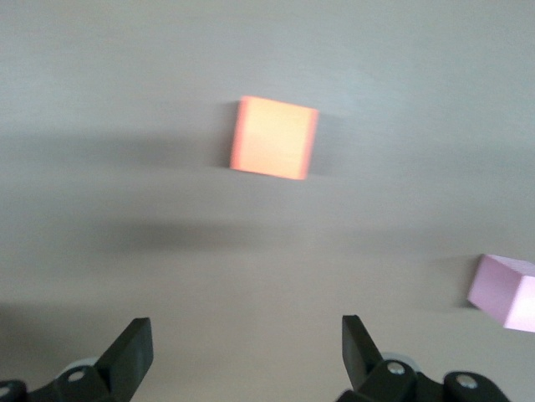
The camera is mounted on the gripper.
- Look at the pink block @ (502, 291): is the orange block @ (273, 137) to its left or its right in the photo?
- left
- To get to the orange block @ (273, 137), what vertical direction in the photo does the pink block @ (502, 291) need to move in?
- up
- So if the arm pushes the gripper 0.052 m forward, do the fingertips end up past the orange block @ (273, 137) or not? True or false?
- false
